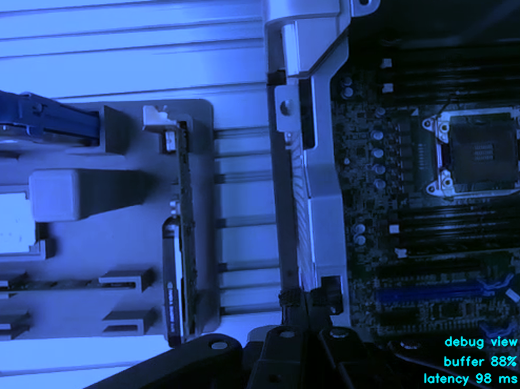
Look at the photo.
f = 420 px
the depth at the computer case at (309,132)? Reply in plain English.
The computer case at (309,132) appears at a camera distance of 21.6 cm.
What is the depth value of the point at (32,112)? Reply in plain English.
Seen from the camera, the point at (32,112) lies at a depth of 23.6 cm.
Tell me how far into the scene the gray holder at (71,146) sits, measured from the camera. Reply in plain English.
The gray holder at (71,146) appears at a camera distance of 32.4 cm.
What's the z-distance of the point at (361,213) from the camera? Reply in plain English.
The distance between the lens and the point at (361,213) is 35.0 cm.
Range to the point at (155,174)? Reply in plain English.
Judging by eye, the point at (155,174) is 37.0 cm from the camera.
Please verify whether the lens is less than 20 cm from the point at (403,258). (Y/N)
N
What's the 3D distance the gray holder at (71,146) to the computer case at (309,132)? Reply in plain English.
In the real scene, the gray holder at (71,146) and the computer case at (309,132) are separated by 20.2 cm, point to point.
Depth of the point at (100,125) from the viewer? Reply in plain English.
The camera is separated from the point at (100,125) by 32.9 cm.
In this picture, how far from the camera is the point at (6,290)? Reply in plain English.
Measured from the camera, the point at (6,290) is 35.4 cm away.
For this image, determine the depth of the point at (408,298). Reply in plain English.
The estimated depth of the point at (408,298) from the camera is 35.1 cm.
